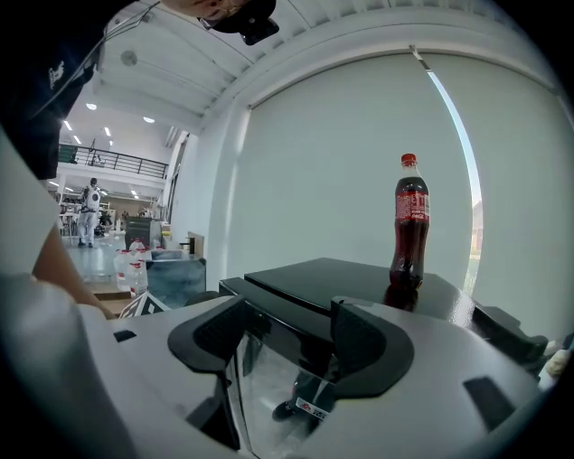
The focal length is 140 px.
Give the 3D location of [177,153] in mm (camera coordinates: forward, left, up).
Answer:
(4420, 4583, 3217)

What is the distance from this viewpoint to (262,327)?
10.3 centimetres

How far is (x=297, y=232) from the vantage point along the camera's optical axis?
0.806m

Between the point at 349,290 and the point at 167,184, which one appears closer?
the point at 349,290

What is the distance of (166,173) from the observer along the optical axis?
4402 mm

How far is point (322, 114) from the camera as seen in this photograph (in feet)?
2.416

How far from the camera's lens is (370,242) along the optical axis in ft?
1.873

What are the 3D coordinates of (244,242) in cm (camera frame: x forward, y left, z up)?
(110.7, 35.3, -10.9)

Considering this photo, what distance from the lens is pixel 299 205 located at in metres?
0.809

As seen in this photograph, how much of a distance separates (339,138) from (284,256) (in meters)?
0.779

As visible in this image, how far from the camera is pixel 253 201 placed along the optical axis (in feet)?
3.507

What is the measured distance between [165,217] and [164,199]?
104.4 cm

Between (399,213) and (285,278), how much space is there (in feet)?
0.713

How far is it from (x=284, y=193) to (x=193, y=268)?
968 millimetres

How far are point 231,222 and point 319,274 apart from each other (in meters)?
1.199

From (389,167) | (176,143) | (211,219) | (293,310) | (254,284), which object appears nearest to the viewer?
(293,310)

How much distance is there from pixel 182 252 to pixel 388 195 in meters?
1.666

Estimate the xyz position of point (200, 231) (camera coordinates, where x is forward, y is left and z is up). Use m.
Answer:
(1.260, 0.882, -0.021)

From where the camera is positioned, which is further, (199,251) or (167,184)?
(167,184)

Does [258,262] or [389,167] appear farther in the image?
[258,262]

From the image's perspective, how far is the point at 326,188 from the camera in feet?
2.334

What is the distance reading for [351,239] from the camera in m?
0.624

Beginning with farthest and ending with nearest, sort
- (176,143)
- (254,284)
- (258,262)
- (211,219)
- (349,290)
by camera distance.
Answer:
1. (176,143)
2. (211,219)
3. (258,262)
4. (254,284)
5. (349,290)
